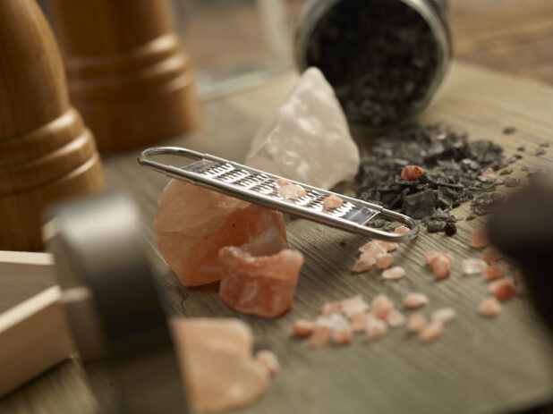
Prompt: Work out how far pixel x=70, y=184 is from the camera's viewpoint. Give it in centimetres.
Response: Approximately 48.4cm.

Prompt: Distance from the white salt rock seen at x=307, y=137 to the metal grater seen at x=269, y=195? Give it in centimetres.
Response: Approximately 8.7cm.

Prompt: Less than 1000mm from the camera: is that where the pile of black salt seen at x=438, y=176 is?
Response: Yes.

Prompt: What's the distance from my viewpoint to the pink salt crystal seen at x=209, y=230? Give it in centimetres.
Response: Approximately 42.2cm.

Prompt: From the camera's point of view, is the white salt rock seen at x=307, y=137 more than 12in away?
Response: Yes.

